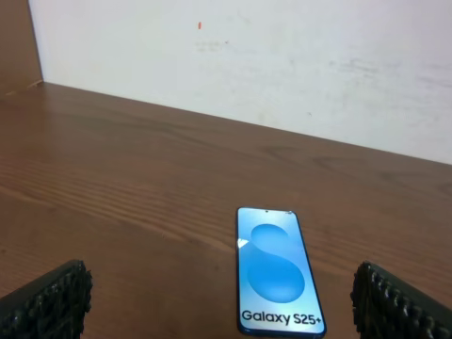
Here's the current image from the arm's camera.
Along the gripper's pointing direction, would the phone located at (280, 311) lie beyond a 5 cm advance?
yes
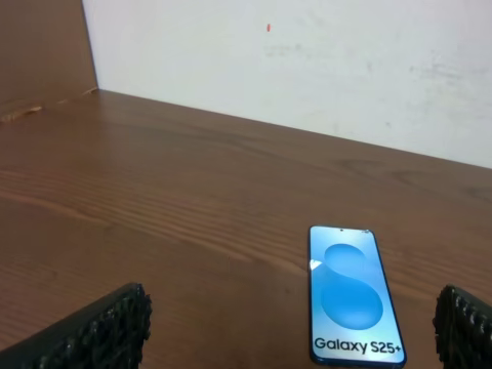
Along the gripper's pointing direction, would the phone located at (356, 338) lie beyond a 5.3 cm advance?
yes
